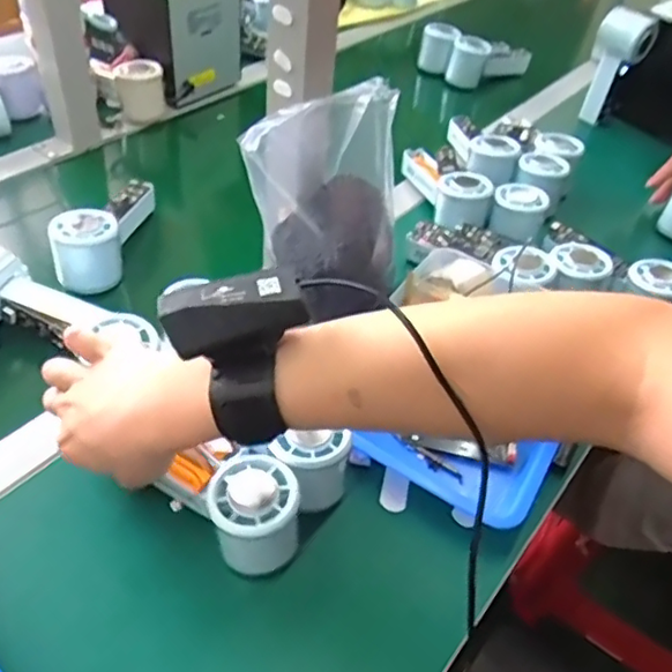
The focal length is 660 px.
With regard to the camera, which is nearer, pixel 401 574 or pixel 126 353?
pixel 126 353

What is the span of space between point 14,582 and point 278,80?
0.397 meters

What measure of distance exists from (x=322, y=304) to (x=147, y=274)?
52.4 cm

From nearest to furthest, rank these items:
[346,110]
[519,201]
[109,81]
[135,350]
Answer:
[135,350], [346,110], [519,201], [109,81]

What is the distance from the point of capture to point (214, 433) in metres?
0.342

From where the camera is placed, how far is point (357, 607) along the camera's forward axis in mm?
478

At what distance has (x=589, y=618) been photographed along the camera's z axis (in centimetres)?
105.9

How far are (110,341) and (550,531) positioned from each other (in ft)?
3.134

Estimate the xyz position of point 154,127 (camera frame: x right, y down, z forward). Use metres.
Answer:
(-0.237, -0.272, 0.854)

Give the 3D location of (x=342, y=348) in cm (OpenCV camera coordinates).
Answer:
(0.3, 0.6, 32.0)

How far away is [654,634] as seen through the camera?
1.017 meters

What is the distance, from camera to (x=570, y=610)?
1.069 metres

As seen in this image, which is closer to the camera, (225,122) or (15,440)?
(15,440)

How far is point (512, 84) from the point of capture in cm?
112.2

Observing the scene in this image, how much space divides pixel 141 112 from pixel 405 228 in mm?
363

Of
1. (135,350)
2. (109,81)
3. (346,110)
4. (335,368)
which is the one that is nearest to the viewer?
(335,368)

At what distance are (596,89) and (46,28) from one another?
72.6cm

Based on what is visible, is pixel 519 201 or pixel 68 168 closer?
pixel 519 201

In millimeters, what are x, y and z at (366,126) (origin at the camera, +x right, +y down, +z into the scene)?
(26, -180, 563)

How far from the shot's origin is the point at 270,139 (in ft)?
1.593

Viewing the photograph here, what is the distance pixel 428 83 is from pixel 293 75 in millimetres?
599

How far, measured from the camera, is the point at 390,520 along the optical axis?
48.1cm

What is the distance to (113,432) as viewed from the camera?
37.0 centimetres
